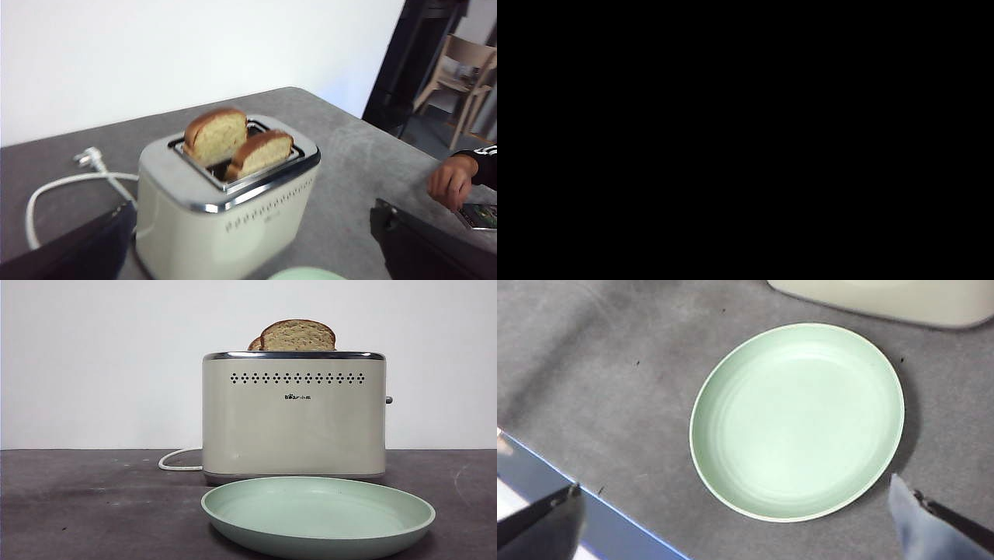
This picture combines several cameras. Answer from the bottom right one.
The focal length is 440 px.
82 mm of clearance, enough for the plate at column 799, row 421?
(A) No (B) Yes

A

